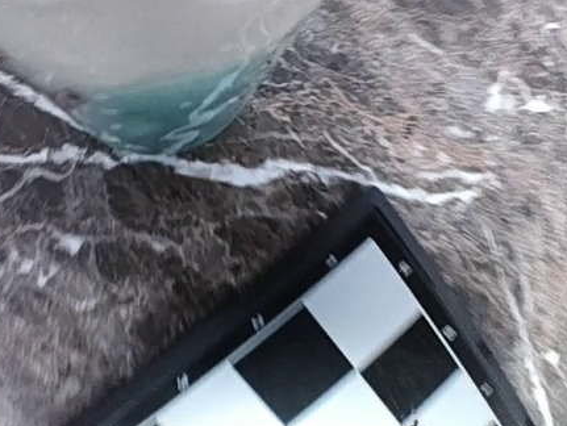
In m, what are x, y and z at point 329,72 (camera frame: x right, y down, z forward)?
(0.019, -0.056, 0.175)

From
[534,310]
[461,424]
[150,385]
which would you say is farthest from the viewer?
[534,310]

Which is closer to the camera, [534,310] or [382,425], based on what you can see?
[382,425]

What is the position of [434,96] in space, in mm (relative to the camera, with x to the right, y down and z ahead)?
(66, -50, 185)

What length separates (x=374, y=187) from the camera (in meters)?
0.162

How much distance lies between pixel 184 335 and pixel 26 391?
65 mm

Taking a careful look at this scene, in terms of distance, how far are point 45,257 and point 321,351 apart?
10.3 cm

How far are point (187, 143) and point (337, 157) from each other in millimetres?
58

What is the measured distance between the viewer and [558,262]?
194 millimetres

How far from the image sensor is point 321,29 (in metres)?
0.176

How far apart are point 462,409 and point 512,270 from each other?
6.7cm

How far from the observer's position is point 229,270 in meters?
0.160

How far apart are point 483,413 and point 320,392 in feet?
0.240

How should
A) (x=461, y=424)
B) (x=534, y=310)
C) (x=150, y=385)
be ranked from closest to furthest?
(x=150, y=385) → (x=461, y=424) → (x=534, y=310)

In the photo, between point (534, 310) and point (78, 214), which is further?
point (534, 310)

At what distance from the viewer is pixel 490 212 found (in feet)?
0.612

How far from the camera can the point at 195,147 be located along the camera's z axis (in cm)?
16.1

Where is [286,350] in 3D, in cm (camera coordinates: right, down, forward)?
(0.1, 4.6, 14.6)

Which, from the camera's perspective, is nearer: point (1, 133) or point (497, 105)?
point (1, 133)

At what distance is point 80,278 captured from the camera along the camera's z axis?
0.148 meters

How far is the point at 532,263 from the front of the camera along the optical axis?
19.0 centimetres

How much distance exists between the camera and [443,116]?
185 millimetres

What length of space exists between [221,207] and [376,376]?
0.083 m
